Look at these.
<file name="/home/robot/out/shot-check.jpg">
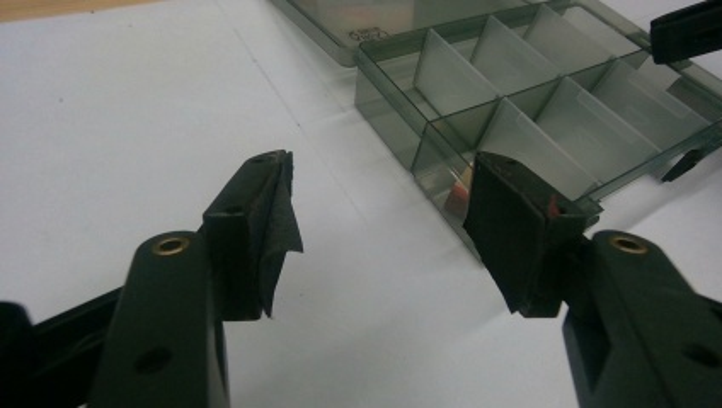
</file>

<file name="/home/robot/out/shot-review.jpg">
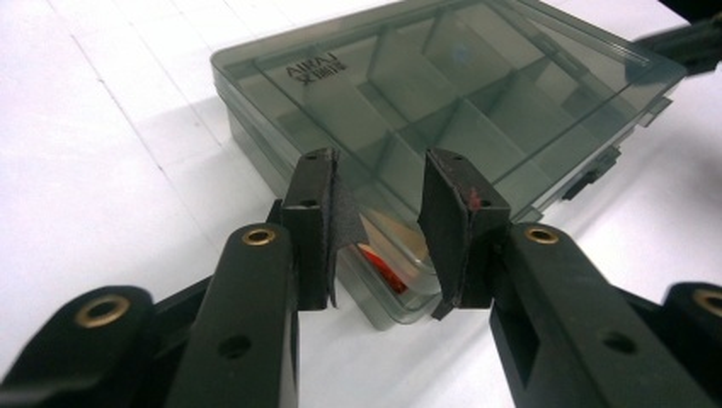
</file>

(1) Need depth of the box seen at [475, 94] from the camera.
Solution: 19.4 centimeters
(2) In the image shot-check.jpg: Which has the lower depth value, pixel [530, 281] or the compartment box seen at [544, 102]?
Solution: pixel [530, 281]
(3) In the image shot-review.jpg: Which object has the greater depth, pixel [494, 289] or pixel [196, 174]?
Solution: pixel [196, 174]
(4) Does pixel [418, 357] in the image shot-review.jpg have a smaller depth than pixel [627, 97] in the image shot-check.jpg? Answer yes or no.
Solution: yes
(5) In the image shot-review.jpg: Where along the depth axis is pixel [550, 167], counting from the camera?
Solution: 17.3 centimeters
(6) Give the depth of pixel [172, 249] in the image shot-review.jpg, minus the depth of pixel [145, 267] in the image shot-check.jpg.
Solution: 9.1 centimeters
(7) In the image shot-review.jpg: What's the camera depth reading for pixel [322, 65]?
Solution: 17.9 centimeters
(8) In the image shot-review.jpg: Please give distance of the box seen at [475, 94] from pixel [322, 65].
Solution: 8.1 centimeters
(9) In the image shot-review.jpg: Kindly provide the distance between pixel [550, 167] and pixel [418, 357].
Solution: 10.7 centimeters
